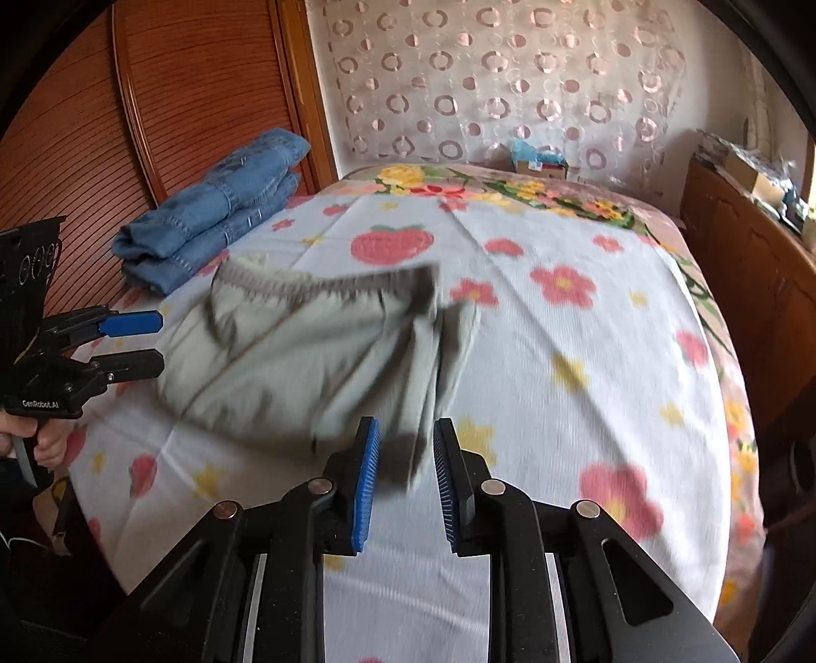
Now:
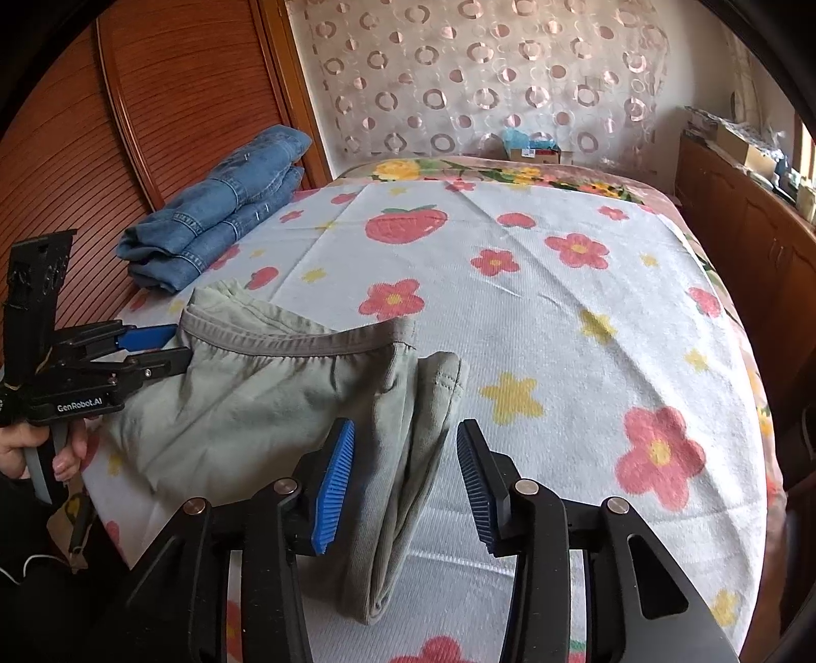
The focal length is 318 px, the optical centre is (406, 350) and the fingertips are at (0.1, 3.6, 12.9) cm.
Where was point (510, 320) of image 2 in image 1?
[477, 360]
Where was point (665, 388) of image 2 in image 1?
[632, 445]
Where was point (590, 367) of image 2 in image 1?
[554, 418]
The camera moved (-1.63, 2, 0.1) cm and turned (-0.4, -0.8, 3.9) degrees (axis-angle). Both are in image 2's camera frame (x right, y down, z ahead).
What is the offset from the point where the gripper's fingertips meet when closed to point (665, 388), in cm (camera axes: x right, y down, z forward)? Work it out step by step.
In image 1: (632, 445)
Lens distortion: too large to triangulate
Estimated depth ≈ 12.8 cm
Right of the camera ≈ 14.0 cm
Down from the camera ≈ 2.0 cm
Offset = (right, down, depth) - fingertips = (14.0, 2.0, 12.8) - (0.1, 3.6, 12.9) = (13.9, -1.6, -0.1) cm
Between the fingers? no
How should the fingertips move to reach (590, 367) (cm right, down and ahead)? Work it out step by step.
In image 1: (554, 418)
Lens distortion: too large to triangulate
Estimated depth ≈ 14.8 cm
Right of the camera ≈ 9.7 cm
Down from the camera ≈ 0.9 cm
Offset = (right, down, depth) - fingertips = (9.7, 0.9, 14.8) - (0.1, 3.6, 12.9) = (9.6, -2.7, 1.9) cm
Between the fingers? no
